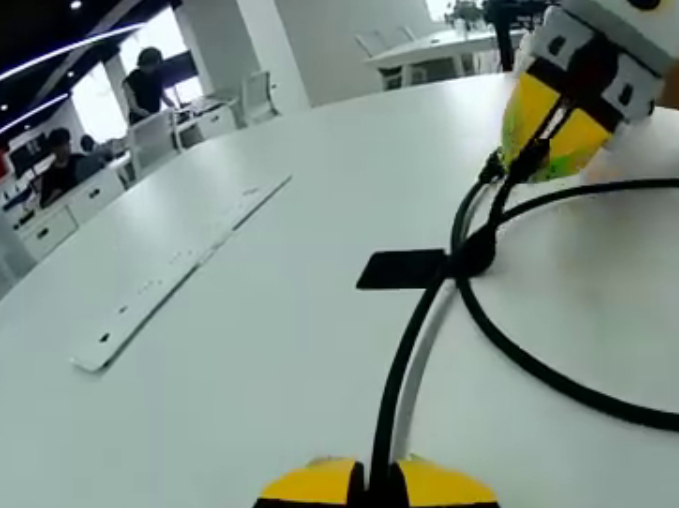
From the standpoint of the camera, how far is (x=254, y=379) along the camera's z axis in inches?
7.22

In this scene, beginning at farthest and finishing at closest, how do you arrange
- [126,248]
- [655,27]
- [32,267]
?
[32,267], [126,248], [655,27]

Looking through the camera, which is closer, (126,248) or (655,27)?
(655,27)

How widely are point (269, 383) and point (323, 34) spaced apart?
17.792 ft

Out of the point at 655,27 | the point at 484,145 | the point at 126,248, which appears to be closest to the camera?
the point at 655,27

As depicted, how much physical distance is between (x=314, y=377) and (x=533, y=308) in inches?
4.10

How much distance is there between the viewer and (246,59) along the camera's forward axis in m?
3.77

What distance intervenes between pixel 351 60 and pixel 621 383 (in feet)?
17.53

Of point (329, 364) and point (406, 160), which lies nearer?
point (329, 364)

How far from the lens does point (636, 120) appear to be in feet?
0.48

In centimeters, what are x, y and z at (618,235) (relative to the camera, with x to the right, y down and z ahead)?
(15.3, -1.2, 17.9)

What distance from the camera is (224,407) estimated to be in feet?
0.57

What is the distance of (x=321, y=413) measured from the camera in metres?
0.15

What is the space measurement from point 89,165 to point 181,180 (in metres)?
2.60

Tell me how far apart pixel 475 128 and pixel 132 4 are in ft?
19.98

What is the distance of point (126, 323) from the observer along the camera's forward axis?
0.890ft

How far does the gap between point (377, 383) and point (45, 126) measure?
8.03 meters

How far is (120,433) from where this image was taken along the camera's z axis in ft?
0.58

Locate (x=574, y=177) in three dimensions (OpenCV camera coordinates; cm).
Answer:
(16.8, -5.7, 24.5)

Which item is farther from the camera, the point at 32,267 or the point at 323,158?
the point at 32,267

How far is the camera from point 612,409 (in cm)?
10.3

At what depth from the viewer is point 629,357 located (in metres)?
0.12

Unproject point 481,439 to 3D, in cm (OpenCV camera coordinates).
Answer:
(4.8, 6.4, 11.9)
